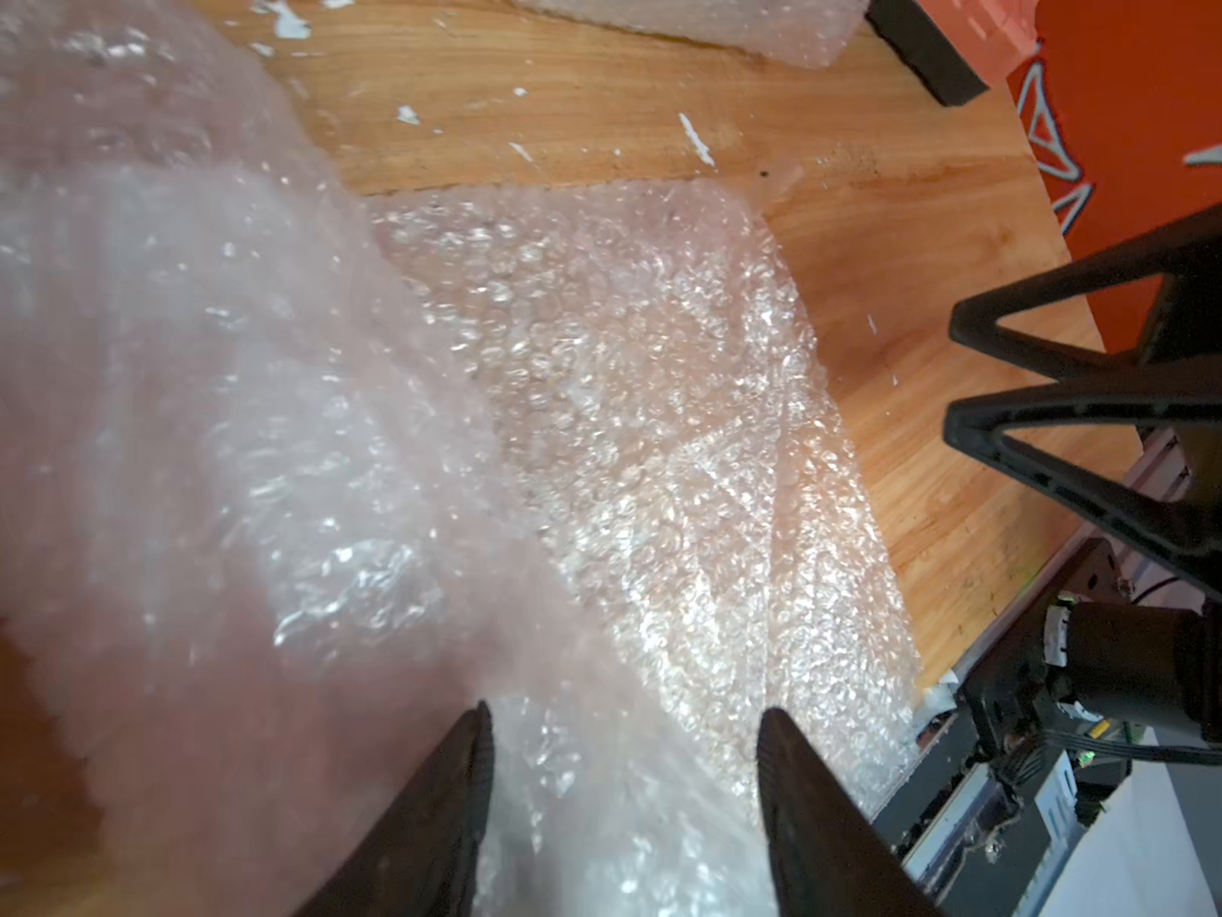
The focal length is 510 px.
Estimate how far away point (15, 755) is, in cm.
11.9
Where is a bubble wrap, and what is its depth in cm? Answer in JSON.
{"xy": [617, 307], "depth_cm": 21.4}
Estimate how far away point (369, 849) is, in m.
0.064
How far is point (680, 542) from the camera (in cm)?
20.9
